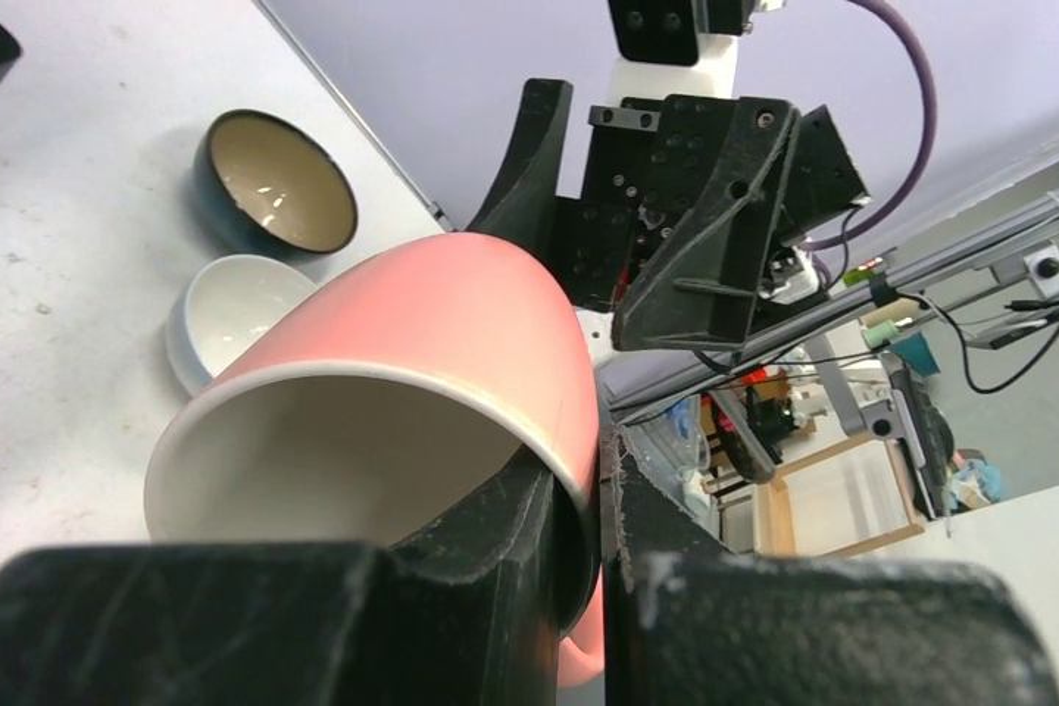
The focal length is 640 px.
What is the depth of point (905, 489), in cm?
267.4
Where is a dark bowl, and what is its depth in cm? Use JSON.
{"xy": [275, 202], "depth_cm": 52.1}
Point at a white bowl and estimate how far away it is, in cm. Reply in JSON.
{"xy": [246, 290], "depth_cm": 43.9}
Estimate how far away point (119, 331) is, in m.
0.403
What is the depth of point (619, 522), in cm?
8.5
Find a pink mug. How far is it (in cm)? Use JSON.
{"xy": [422, 371], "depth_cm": 9.9}
